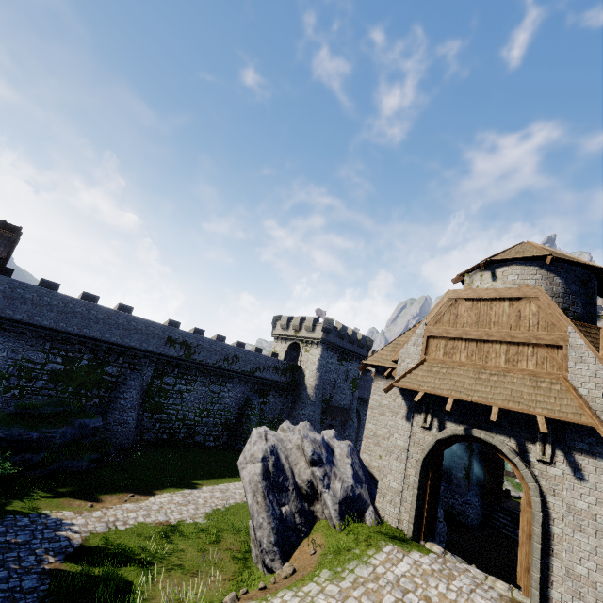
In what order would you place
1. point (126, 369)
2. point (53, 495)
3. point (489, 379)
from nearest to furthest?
point (489, 379), point (53, 495), point (126, 369)

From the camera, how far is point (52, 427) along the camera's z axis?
708 inches

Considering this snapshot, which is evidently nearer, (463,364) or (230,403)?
(463,364)

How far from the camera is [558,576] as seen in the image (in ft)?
26.0

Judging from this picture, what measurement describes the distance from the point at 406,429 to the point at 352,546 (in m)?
4.30

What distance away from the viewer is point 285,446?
41.4 feet

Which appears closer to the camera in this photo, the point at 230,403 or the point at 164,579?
the point at 164,579

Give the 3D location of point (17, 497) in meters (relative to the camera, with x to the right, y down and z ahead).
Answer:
(-13.32, 9.21, 14.13)

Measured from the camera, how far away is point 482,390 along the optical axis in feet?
32.9

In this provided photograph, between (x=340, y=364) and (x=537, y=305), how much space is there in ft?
107

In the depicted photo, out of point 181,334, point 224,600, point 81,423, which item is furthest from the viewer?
point 181,334

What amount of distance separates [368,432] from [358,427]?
37.8m

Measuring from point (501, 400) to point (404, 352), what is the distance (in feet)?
12.9

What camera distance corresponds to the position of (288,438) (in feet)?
42.9

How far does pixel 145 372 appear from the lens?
26719 millimetres

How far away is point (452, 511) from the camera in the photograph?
1630 centimetres

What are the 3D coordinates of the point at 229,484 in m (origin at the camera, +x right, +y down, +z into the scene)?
(-5.22, 13.28, 21.84)

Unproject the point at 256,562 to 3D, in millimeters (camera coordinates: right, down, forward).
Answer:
(-1741, 10132, 11727)

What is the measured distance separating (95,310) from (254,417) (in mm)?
19107

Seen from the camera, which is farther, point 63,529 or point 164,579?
point 63,529

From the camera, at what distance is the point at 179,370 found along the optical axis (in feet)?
94.3

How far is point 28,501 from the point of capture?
45.1ft

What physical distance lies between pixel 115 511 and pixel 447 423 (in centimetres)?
1618
